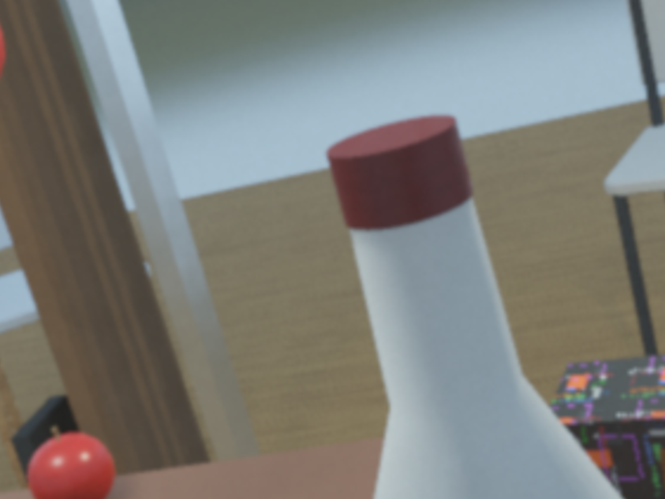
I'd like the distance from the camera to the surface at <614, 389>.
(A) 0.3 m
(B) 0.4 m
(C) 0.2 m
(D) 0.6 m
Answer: D
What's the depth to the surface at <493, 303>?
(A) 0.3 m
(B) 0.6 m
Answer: A
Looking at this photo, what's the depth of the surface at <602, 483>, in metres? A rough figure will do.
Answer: 0.3 m
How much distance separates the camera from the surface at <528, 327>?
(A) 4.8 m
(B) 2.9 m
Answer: B
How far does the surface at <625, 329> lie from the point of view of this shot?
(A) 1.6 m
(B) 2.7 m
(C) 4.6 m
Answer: B
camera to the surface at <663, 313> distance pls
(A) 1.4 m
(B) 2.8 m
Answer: B
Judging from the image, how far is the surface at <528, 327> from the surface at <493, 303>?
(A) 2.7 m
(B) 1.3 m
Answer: A
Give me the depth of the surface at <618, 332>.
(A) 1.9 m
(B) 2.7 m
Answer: B
